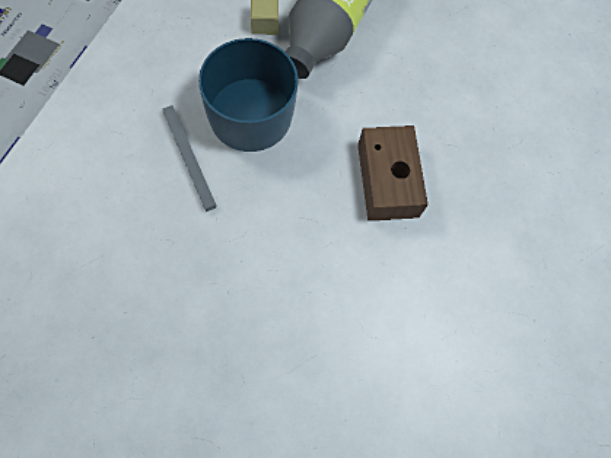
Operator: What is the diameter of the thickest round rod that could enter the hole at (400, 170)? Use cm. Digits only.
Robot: 1.7
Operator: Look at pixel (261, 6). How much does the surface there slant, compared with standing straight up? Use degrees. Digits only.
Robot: 90
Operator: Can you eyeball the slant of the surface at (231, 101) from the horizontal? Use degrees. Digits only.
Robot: 0
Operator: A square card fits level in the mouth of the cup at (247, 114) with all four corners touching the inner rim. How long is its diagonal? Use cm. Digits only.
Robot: 8.0
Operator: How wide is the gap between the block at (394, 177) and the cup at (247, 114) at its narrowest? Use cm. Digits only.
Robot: 6.3
